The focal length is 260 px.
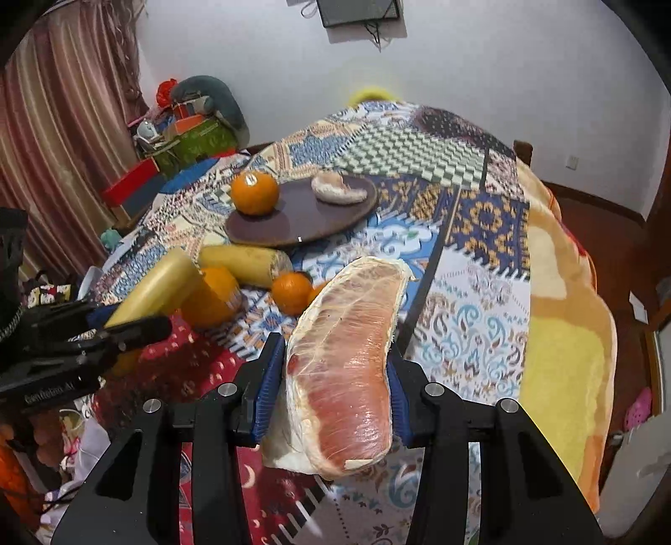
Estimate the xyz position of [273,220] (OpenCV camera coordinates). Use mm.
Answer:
(-69, -74, 323)

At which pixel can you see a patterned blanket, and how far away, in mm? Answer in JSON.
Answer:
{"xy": [482, 218], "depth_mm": 261}

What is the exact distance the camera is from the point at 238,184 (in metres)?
0.30

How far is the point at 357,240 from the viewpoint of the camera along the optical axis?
25.6 centimetres

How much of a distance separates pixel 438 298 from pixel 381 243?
8.0 cm

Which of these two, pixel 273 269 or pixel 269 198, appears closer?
pixel 273 269

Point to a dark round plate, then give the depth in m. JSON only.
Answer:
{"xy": [293, 226], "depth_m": 0.304}

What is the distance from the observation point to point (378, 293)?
0.12m

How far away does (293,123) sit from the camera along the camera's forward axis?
1.43 m

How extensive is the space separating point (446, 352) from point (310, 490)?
127 mm

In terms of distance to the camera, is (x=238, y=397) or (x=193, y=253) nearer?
(x=238, y=397)

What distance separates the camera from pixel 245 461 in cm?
12.1

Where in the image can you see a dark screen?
[360, 11]

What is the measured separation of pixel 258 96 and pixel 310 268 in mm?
1627

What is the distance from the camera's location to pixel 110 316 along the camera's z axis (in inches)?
5.39

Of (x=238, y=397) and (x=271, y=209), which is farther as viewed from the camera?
(x=271, y=209)

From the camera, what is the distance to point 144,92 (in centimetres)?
128.2

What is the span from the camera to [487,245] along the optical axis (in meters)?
0.23

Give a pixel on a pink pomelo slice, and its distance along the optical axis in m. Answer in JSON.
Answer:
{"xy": [347, 360], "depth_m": 0.097}

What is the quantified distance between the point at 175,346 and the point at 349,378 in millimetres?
185

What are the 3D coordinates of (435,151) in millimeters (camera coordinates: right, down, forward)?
(191, -224, 394)
